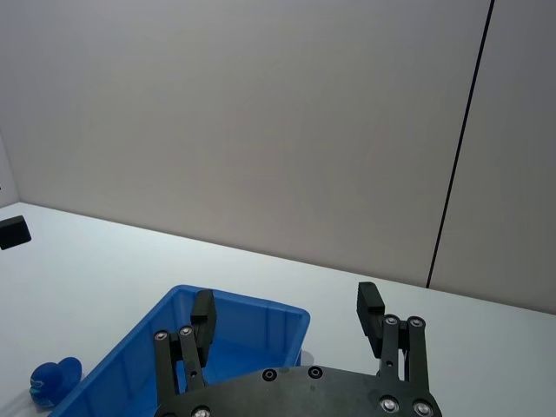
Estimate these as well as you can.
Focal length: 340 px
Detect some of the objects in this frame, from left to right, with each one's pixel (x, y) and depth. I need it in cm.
1. blue rubber duck: [50, 382]; 35.0 cm
2. blue plastic bin: [251, 334]; 42.5 cm

